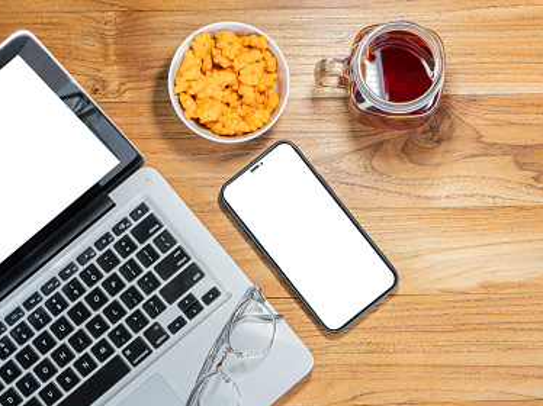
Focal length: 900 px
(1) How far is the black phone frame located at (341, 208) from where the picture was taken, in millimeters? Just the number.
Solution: 730
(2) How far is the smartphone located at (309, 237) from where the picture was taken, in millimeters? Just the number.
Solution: 728
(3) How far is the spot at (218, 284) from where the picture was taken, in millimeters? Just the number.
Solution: 702
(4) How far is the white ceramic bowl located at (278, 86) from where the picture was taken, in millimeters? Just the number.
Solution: 717
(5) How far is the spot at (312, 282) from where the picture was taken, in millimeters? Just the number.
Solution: 727
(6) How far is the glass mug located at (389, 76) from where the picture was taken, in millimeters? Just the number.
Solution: 710
